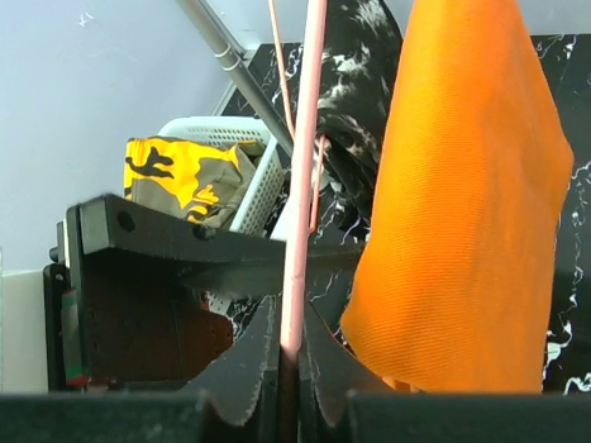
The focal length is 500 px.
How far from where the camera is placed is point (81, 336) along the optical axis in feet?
0.503

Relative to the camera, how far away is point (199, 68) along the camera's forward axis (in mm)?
1046

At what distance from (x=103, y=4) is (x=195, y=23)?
407 mm

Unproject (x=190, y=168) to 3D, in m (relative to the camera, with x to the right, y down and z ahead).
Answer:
(-0.175, -0.087, 0.829)

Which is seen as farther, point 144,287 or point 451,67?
point 451,67

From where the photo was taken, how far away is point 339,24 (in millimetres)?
543

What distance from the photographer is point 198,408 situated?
3.3 centimetres

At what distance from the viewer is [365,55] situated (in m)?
0.543

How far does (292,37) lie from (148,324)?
2.963 feet

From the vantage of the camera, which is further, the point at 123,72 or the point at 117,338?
the point at 123,72

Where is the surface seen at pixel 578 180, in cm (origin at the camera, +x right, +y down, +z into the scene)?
(34.3, -5.0, 59.9)

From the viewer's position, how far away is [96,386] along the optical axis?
0.150 m

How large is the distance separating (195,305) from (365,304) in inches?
2.91

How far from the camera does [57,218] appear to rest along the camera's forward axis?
0.862 metres

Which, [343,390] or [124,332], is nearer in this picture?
[343,390]

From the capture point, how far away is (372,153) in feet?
1.636

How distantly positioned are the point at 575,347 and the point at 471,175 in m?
0.408

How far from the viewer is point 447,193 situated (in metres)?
0.199

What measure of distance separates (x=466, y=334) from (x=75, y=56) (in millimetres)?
843

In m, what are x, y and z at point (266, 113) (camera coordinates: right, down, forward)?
(-0.039, -0.144, 0.668)

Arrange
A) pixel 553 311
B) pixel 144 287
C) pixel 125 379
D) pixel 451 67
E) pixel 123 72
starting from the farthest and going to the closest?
1. pixel 123 72
2. pixel 553 311
3. pixel 451 67
4. pixel 144 287
5. pixel 125 379

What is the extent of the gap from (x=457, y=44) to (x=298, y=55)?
0.769 metres

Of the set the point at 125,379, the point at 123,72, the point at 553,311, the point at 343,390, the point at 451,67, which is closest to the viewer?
the point at 343,390
